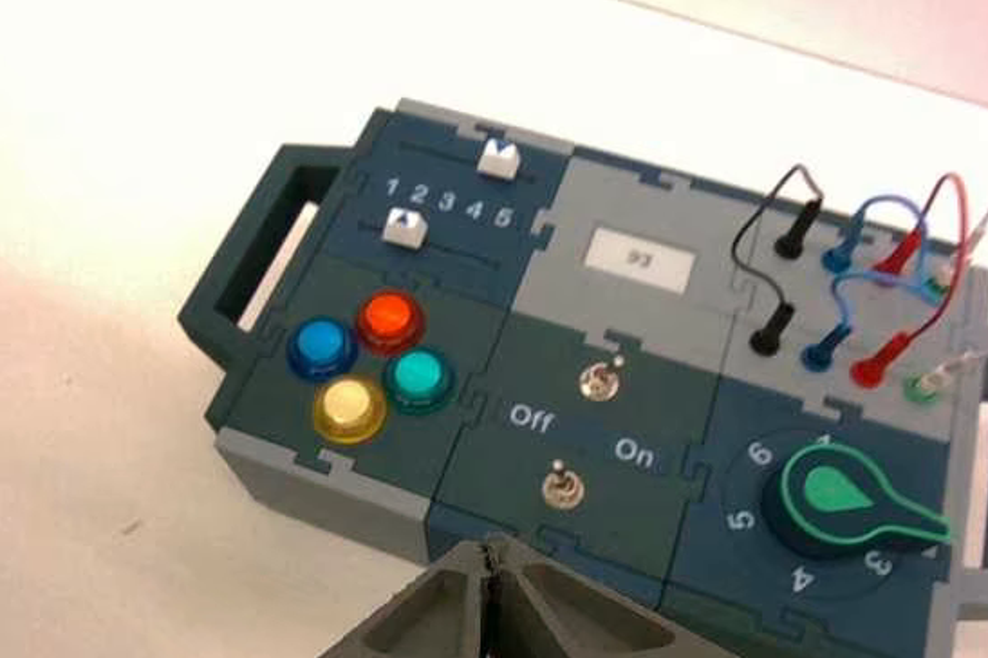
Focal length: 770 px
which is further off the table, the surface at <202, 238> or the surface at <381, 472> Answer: The surface at <381, 472>.
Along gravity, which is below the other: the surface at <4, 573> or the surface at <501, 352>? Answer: The surface at <4, 573>.
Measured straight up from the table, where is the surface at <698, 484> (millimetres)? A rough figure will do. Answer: 86mm.
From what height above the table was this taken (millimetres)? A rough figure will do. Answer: 398mm.
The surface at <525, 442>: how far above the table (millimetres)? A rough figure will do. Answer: 87mm.
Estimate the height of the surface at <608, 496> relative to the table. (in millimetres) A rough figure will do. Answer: 86mm.
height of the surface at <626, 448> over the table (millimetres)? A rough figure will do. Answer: 86mm.
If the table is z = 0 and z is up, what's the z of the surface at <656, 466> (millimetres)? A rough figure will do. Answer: 86mm.
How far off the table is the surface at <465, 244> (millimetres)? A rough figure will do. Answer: 86mm.
